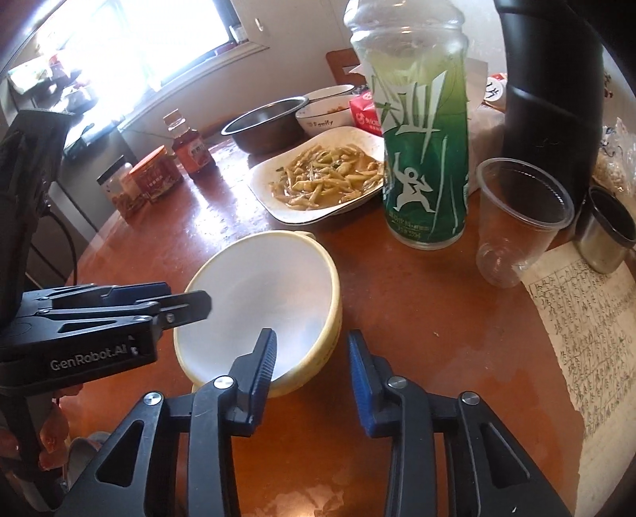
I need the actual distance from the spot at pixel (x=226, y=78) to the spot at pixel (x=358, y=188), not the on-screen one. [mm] 1202 mm.
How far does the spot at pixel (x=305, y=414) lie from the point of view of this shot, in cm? 13.3 cm.
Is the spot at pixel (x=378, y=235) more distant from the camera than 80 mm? Yep.
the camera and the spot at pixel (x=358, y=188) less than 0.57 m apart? Yep.
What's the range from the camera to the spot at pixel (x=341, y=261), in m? 0.198 m.
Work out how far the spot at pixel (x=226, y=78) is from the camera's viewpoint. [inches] 34.8 in.
